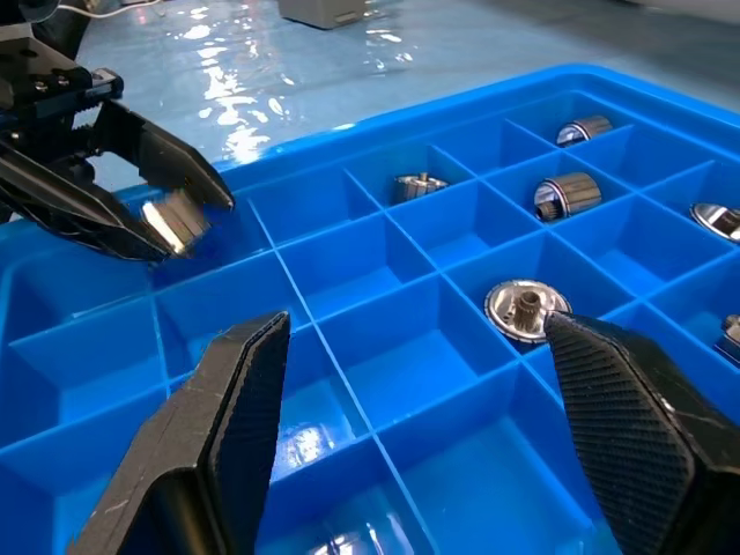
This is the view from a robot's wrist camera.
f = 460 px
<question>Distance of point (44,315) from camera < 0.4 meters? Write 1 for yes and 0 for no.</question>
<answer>1</answer>
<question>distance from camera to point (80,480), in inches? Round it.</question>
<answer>That's 6 inches.</answer>
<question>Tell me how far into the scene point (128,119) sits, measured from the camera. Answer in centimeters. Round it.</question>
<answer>Its depth is about 21 centimeters.</answer>
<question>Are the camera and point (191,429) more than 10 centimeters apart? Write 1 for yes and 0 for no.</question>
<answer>0</answer>
